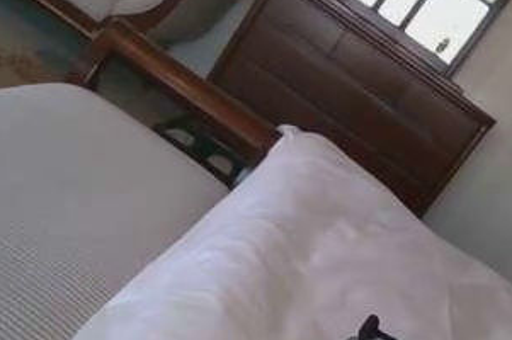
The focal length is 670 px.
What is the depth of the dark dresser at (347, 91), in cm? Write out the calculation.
Physical span ≈ 113.1 cm
Edges: (245, 21), (458, 168)
Span in the image = √((458 − 245)² + (168 − 21)²) = 259 px
Distance from the camera = focal length × physical span / span in the image = 670 × 113.1 / 259 = 292.6 cm
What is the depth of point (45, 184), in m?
0.971
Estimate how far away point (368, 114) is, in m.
2.952
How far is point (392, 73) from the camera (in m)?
2.902
